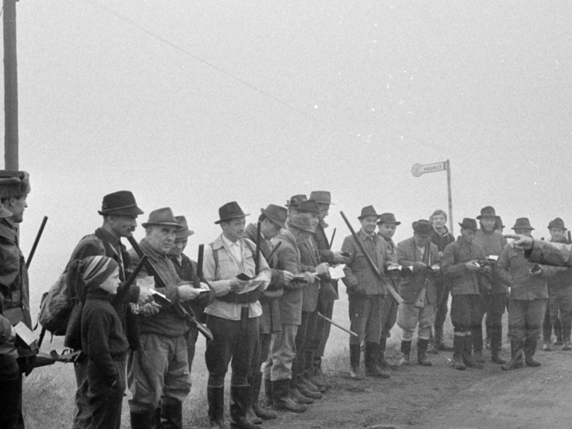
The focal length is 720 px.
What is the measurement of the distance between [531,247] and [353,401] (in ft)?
11.8

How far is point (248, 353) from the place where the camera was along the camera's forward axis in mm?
7301

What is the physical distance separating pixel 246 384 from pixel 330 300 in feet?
9.19

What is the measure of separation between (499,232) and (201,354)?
23.5ft

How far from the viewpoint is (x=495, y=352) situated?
11655 mm

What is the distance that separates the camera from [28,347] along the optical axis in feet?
16.8

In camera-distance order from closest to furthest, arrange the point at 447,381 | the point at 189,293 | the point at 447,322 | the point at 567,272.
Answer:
the point at 189,293, the point at 447,381, the point at 567,272, the point at 447,322

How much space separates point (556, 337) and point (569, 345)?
3.37 feet

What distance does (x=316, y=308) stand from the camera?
926cm

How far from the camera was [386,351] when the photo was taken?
1286cm

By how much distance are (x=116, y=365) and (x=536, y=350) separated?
9563 millimetres

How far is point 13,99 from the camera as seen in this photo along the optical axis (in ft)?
28.0

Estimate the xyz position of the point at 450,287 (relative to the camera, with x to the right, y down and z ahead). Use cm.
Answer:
(266, 117, 1149)

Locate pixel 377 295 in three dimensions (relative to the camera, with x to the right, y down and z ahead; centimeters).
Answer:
(134, 118, 1046)

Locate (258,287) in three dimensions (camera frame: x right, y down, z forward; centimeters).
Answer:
(-27, 73, 726)

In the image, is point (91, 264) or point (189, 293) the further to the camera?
point (189, 293)

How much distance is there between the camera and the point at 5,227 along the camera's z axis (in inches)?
209

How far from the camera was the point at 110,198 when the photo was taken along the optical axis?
5.81m

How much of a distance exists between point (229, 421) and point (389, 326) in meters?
4.00

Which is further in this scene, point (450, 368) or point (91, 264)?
point (450, 368)

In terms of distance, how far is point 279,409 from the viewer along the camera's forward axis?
8208 mm

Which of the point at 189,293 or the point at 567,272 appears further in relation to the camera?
the point at 567,272

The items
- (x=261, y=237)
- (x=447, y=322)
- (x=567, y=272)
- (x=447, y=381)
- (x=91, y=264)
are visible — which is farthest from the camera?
(x=447, y=322)
